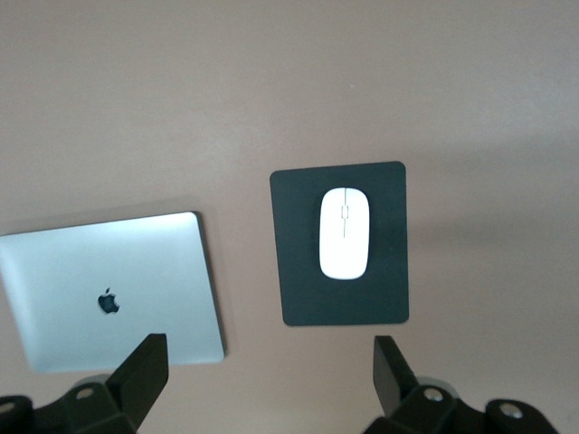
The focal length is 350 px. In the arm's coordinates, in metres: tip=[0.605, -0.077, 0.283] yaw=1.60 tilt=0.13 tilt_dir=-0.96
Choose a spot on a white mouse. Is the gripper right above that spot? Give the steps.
White mouse: at (345, 212)
Where the gripper would land: (308, 234)
Error right in the image ≈ 0.046 m
Error up in the image ≈ 0.030 m
Image right, in the arm's axes = (cos(yaw), sin(yaw)) = (cos(1.60), sin(1.60)) = (-0.029, 1.000)
Image up, in the arm's axes = (-sin(yaw), cos(yaw)) = (-1.000, -0.029)
Move = error right · image right + error up · image up = 0.046 · (-0.029, 1.000) + 0.030 · (-1.000, -0.029) = (-0.031, 0.045) m
Target = tip + move = (0.605, -0.077) + (-0.031, 0.045) = (0.574, -0.032) m
Length of the move = √((-0.031)² + 0.045²) = 0.055 m
Lined up (within 0.02 m)? 0.055 ≥ 0.02, so no
